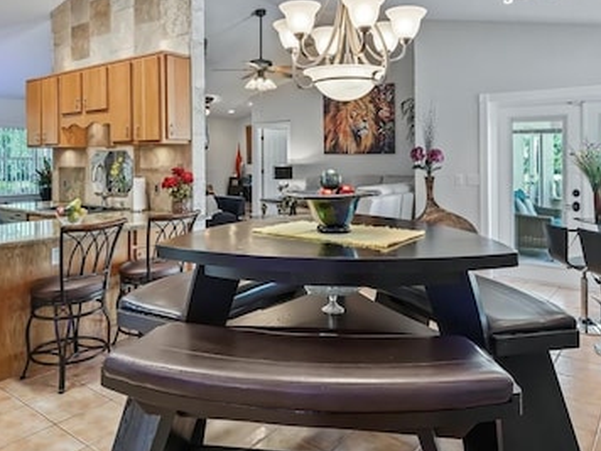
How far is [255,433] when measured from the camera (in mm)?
2702

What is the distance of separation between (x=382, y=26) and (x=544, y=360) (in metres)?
1.72

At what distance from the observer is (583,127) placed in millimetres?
5189

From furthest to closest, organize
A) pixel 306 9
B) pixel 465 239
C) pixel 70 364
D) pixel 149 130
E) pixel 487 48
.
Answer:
pixel 487 48
pixel 149 130
pixel 70 364
pixel 306 9
pixel 465 239

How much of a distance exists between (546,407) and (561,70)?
164 inches

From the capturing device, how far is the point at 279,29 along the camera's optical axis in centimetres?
274

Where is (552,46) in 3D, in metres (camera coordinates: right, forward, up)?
(2.55, 5.19, 1.82)

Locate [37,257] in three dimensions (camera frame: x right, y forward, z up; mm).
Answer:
(-1675, 3360, -192)

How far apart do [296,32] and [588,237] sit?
242 cm

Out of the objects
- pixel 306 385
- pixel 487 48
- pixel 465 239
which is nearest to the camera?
pixel 306 385

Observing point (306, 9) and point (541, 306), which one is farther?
point (306, 9)

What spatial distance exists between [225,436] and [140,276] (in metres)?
1.38

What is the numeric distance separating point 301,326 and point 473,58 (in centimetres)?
458

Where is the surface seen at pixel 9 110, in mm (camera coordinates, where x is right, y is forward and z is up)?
(-4873, 8528, 1936)

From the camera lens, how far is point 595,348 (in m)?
3.83

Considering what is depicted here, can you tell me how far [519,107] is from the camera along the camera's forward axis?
5.57m

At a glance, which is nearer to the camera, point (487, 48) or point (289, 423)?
point (289, 423)

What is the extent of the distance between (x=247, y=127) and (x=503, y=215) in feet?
26.7

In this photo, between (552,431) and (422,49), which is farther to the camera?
(422,49)

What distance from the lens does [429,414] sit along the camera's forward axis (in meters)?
1.44

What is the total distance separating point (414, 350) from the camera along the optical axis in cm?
159

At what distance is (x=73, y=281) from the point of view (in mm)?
3248

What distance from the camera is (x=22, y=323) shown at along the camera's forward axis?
333 centimetres
